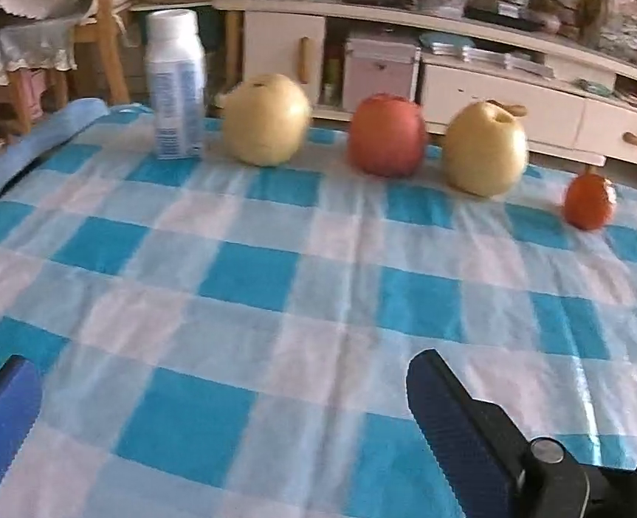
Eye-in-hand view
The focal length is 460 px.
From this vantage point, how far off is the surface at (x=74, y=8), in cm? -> approximately 108.0 centimetres
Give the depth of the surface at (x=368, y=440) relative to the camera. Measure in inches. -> approximately 8.2 inches
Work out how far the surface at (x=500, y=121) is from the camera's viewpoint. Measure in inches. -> approximately 14.2 inches
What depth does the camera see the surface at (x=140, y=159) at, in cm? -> approximately 39.3 centimetres
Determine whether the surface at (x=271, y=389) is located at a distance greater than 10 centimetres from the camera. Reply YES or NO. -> YES
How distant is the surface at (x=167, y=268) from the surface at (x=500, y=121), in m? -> approximately 0.295 metres
